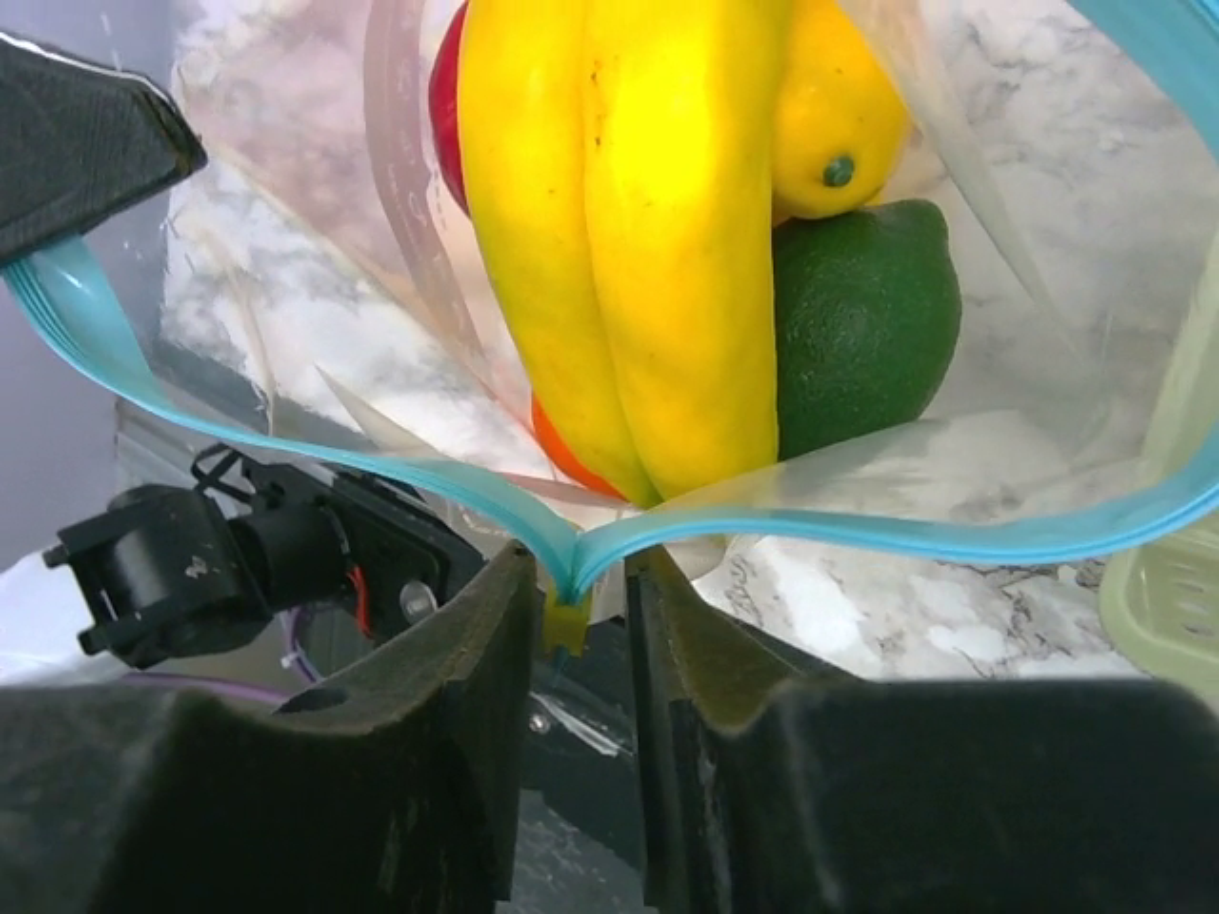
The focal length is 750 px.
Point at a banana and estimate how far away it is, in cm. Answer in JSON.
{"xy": [679, 84], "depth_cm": 12.2}
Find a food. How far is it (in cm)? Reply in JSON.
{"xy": [865, 280], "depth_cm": 16.8}
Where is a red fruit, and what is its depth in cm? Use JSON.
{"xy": [442, 86], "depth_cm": 17.2}
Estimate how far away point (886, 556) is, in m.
0.298
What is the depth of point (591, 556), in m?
0.139
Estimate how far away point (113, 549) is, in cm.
36.2
